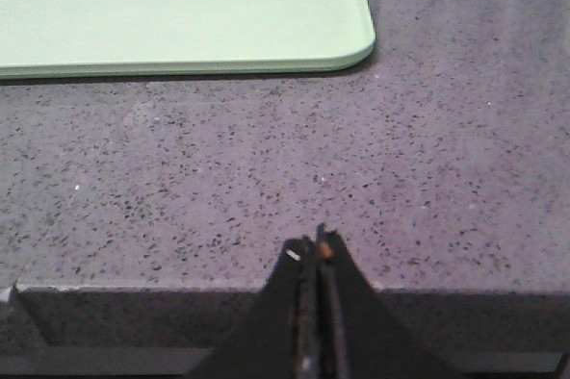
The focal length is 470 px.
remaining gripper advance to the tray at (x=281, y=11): 12.4 inches.
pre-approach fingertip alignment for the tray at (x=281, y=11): Left: 1.0 inches and up: 1.4 inches.
